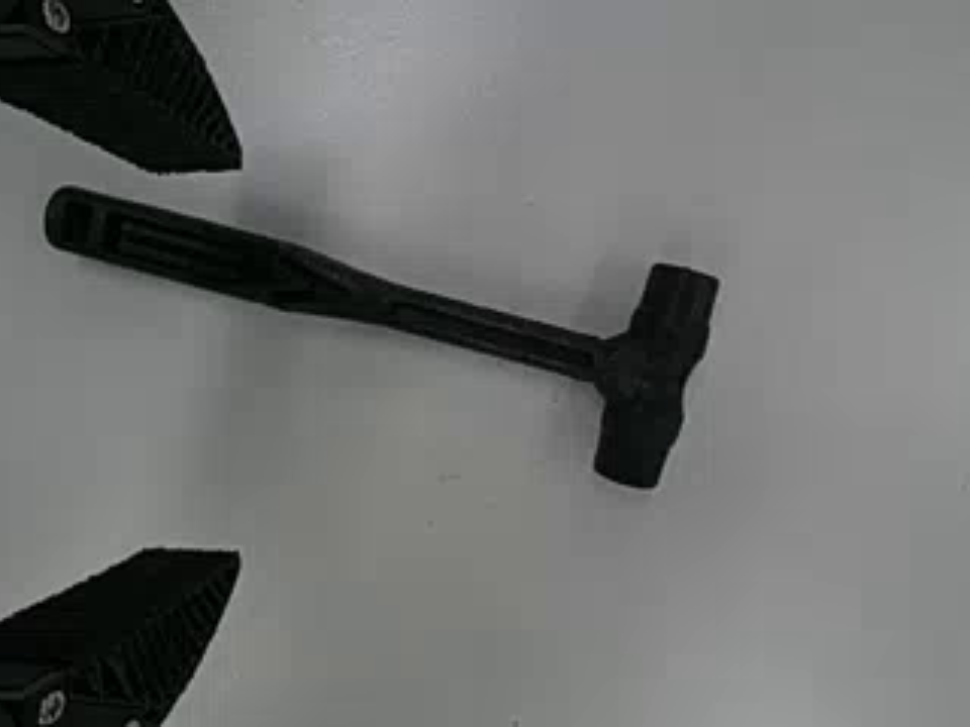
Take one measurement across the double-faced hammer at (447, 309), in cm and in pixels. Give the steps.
Physical size ≈ 19.9 cm
Edge pixels: (65, 188), (683, 385)
Apparent size = √((683 - 65)² + (385 - 188)²) = 649 px
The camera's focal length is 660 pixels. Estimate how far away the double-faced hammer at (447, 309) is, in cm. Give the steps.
Depth = focal length · physical size / apparent size = 660 · 19.9 / 649 = 20.2 cm
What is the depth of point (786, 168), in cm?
21.4
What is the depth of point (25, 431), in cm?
22.4
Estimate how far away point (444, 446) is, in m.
0.226
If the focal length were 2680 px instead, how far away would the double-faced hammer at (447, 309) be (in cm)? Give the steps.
Depth = focal length · physical size / apparent size = 2680 · 19.9 / 649 = 82.2 cm
